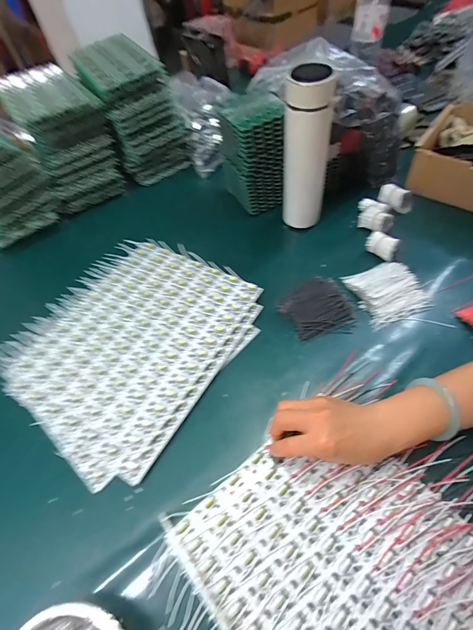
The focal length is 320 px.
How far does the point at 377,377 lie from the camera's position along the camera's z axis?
405mm

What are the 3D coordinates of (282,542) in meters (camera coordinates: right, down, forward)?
(0.048, 0.238, 0.312)

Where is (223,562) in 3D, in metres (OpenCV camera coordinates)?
(-0.013, 0.255, 0.309)

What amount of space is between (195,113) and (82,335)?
21.46 inches

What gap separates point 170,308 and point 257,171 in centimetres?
29.0

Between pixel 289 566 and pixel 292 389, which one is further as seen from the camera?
pixel 292 389

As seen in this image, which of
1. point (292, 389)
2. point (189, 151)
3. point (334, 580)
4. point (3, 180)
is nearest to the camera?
point (334, 580)

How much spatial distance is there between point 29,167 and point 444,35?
3.648 feet

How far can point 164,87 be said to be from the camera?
2.116 ft

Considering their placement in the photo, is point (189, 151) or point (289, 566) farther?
point (189, 151)

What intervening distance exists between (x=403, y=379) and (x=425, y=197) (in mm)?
387

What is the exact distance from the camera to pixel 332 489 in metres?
0.334

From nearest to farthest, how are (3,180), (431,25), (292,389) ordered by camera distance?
(292,389) → (3,180) → (431,25)

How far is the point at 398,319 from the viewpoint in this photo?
45.7 centimetres

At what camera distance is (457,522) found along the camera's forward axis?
0.988ft

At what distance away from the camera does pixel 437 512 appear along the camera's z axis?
0.307 metres

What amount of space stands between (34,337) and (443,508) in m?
0.576

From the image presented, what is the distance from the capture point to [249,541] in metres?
0.317

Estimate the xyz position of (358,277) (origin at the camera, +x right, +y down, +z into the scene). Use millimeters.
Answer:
(196, -58, 507)

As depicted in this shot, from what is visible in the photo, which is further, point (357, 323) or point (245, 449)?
point (357, 323)

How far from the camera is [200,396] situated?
423 millimetres

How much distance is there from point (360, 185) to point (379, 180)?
0.035 metres

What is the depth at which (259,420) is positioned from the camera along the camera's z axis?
1.299ft
